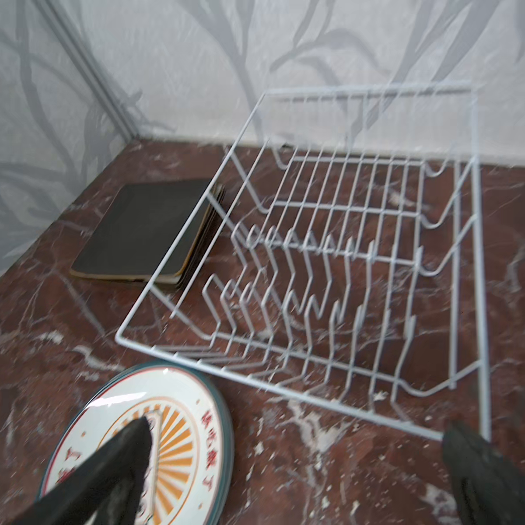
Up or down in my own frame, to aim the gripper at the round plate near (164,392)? Down
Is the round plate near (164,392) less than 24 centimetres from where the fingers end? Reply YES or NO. NO
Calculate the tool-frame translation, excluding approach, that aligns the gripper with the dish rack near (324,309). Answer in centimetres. Right: 4.8 centimetres, down: 14.3 centimetres
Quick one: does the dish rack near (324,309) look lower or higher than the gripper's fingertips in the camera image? Higher
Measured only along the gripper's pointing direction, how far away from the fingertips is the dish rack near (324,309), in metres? 0.270 metres
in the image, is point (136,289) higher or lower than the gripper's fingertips Higher
